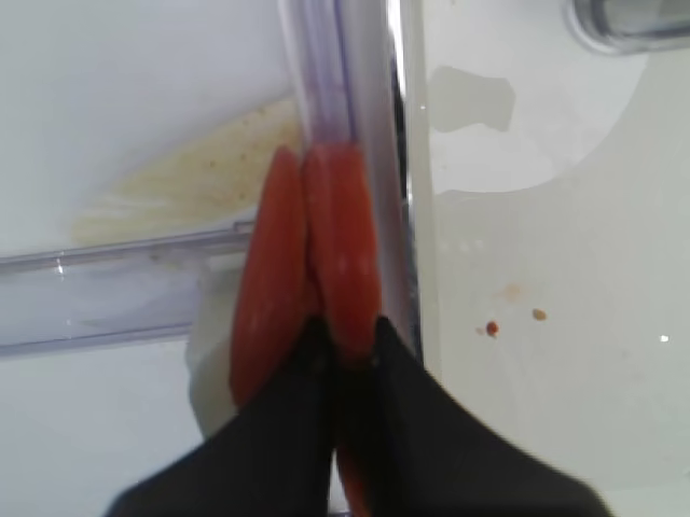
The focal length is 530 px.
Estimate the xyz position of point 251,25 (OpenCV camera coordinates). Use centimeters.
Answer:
(-2.2, -4.9, 12.5)

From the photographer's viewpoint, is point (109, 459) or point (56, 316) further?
point (109, 459)

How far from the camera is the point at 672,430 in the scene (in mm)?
196

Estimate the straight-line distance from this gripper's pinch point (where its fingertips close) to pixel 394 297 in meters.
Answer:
0.045

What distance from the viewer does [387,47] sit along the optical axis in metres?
0.128

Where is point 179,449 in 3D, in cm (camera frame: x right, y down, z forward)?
(-6.1, 8.0, 19.6)

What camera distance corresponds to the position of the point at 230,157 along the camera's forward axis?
141 mm

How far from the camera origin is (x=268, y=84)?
13.2cm

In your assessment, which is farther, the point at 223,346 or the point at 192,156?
the point at 192,156

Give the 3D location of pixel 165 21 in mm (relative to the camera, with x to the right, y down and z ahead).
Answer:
(-42, -50, 124)

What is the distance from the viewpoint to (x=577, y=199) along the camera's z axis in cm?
14.9

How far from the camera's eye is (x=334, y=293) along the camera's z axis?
98 mm

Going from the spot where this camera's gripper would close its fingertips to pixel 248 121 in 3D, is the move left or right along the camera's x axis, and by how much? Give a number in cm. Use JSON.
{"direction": "left", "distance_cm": 2.6}

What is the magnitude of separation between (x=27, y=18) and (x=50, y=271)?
0.071 m

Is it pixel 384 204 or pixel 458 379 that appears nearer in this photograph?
pixel 384 204

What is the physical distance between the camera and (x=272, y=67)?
0.426ft

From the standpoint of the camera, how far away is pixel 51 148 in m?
0.139

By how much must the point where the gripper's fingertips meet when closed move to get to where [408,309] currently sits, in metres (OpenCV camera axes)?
(0.018, -0.004, 0.044)

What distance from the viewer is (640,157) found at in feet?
0.468

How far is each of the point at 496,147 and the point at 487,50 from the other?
2.5 centimetres

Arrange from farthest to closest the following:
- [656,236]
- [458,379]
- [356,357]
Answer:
[458,379] > [656,236] > [356,357]

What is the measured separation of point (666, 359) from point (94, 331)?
18.7 cm

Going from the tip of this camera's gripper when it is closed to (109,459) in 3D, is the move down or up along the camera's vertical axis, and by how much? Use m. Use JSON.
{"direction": "down", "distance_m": 0.056}

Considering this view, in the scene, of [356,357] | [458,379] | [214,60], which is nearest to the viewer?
[356,357]

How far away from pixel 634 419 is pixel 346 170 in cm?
16.0

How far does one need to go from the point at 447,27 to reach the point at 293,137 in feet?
0.152

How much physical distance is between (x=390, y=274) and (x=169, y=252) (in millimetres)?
66
